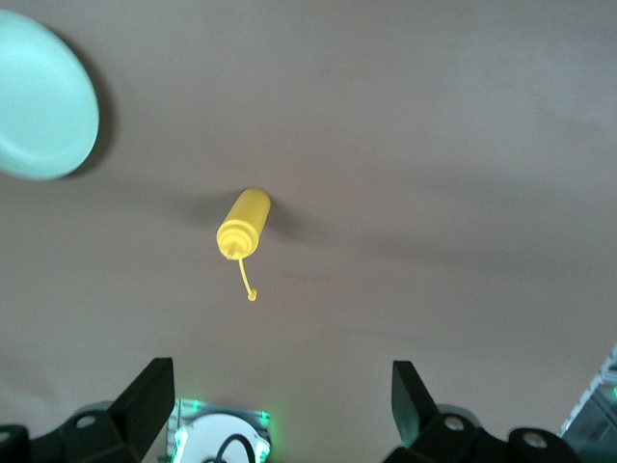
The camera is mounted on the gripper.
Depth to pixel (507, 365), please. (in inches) 26.0 inches
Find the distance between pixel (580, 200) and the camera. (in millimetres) 538 millimetres
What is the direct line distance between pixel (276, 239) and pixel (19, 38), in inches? 16.3 inches
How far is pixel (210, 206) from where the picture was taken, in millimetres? 555 millimetres
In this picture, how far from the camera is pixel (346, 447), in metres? 0.756 metres
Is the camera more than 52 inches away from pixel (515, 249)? no
